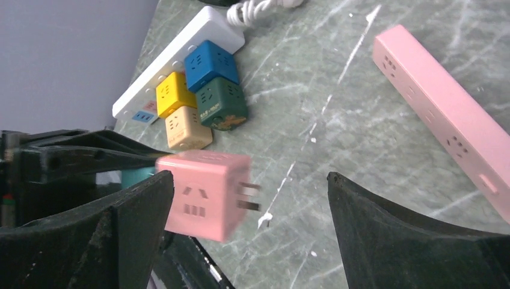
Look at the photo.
Suppose the pink cube-shaped socket block at (x=211, y=204) and the beige cube at (x=188, y=135) were shifted, keeping their distances from the camera, so it looked straight through both. Which would be in front, the pink cube-shaped socket block at (x=211, y=204) or the beige cube at (x=188, y=135)? the pink cube-shaped socket block
If a flash went off at the camera, which object would its light reach last, the pink cube-shaped socket block at (x=211, y=204) or the beige cube at (x=188, y=135)? the beige cube
